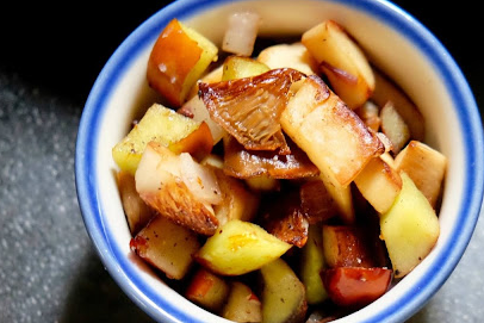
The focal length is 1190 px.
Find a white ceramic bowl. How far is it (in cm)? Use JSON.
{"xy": [286, 18], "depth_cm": 29.1}
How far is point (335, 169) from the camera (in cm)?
25.8
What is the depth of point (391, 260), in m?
0.265
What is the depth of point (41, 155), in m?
0.325
